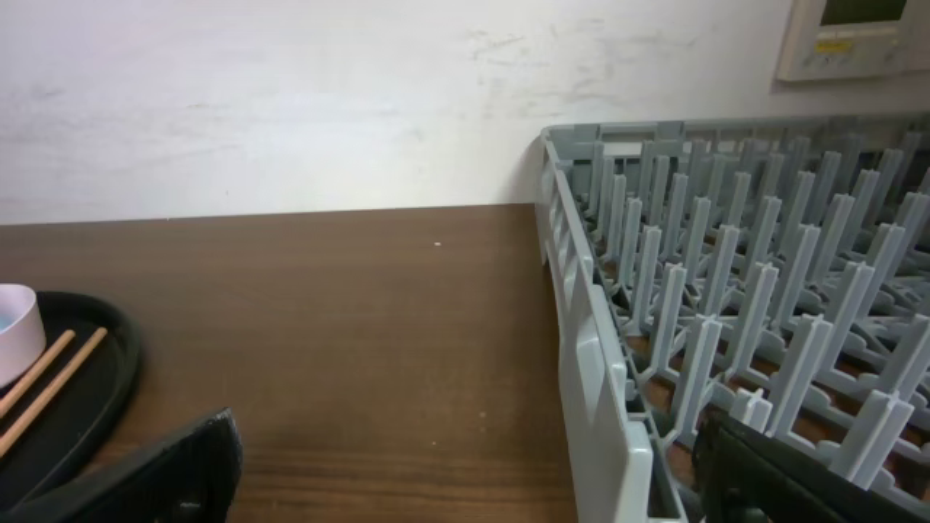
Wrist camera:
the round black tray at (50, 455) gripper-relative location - 0.26 m to the left / 0.17 m down / 0.15 m forward
